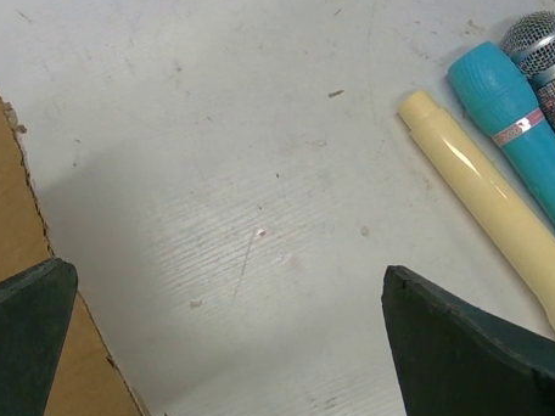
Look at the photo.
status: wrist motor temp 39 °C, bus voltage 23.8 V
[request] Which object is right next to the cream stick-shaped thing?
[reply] The teal microphone-shaped object is right next to it.
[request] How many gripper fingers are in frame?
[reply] Two
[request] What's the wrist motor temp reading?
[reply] 39 °C
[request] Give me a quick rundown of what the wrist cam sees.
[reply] A scuffed whitish surface with a brown cardboard edge along the left side. On the right are a long cream stick-like object, a teal microphone-shaped one and a silver mesh mic head, partly cut off. Two dark gripper fingers poke in from the lower edges.
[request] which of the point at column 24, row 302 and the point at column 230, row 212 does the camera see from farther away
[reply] The point at column 230, row 212.
